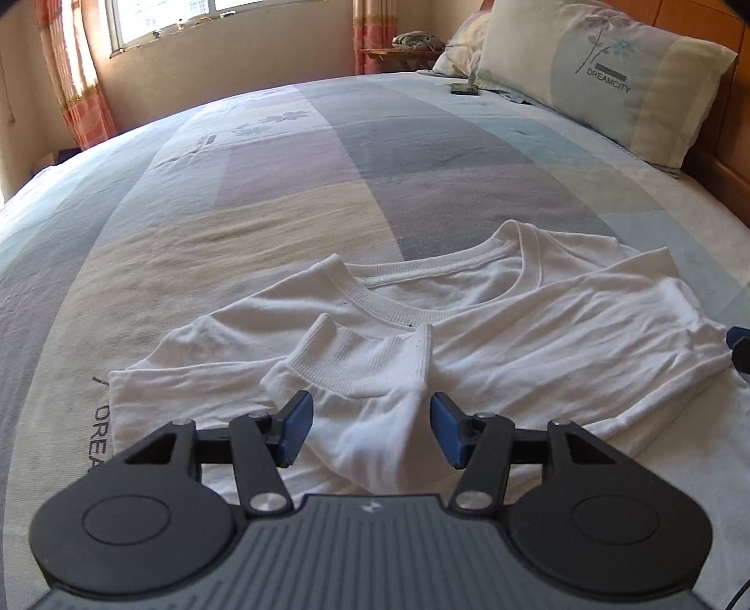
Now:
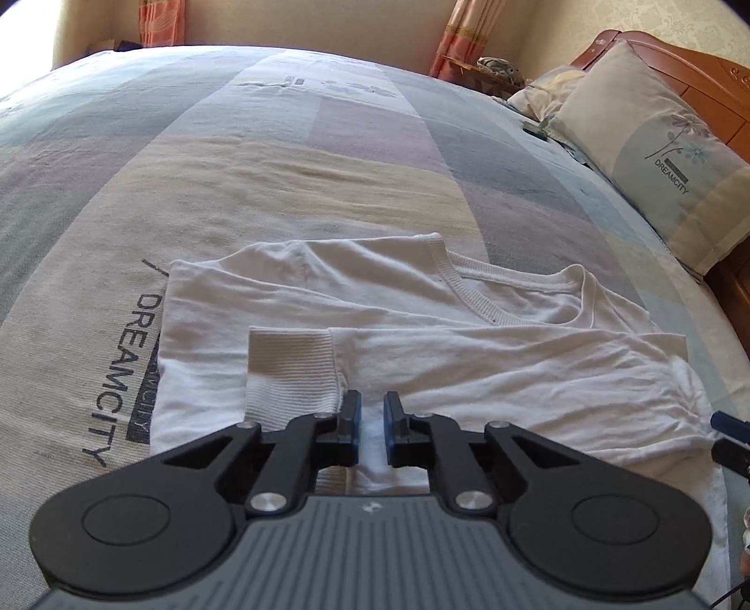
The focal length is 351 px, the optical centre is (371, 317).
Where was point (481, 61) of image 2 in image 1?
[395, 41]
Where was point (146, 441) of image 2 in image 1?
hidden
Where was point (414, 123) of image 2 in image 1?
[324, 137]
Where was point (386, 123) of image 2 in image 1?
[293, 149]
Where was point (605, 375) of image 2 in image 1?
[562, 337]
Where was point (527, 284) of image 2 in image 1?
[448, 268]
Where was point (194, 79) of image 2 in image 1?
[118, 176]
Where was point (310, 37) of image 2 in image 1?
[230, 81]
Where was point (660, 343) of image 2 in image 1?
[635, 268]
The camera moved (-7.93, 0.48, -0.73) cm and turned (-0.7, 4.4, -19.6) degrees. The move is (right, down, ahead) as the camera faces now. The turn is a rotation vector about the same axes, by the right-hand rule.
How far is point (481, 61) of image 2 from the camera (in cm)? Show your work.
Match in image 1: (395, 41)
Lens distortion: too large to triangulate
Depth ~ 127.6 cm
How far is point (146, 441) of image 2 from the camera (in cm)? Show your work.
Match in image 1: hidden, so can't triangulate
Depth ~ 12.8 cm
